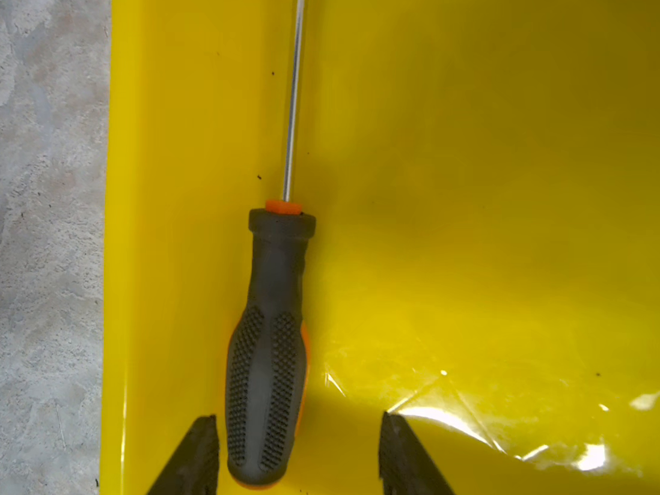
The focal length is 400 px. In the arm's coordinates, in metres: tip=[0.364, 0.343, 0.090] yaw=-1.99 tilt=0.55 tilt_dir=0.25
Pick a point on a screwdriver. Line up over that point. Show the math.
Screwdriver: pixel (268, 337)
Spot straight below the gripper: (369, 326)
Error right in the image ≈ -0.026 m
Error up in the image ≈ 0.005 m, after correcting for the viewing angle (in raw pixels, the point is below the landing spot)
Image right, in the arm's axes = (cos(yaw), sin(yaw)) = (cos(-1.99), sin(-1.99)) = (-0.407, -0.913)
Image up, in the arm's axes = (-sin(yaw), cos(yaw)) = (0.913, -0.407)
Move = error right · image right + error up · image up = -0.026 · (-0.407, -0.913) + 0.005 · (0.913, -0.407) = (0.015, 0.022) m
Target = tip + move = (0.364, 0.343) + (0.015, 0.022) = (0.379, 0.365) m
Length of the move = √(0.015² + 0.022²) = 0.027 m
Lined up before the move (within 0.02 m)? 0.027 ≥ 0.02, so no
